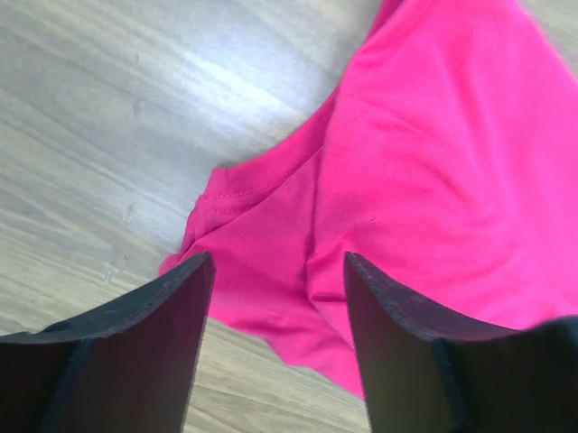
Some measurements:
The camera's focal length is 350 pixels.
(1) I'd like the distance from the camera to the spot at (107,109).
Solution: 7.5 inches.
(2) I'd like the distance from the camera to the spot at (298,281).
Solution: 8.1 inches.
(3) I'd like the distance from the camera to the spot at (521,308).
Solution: 8.7 inches.
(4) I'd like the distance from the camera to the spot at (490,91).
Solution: 7.5 inches.
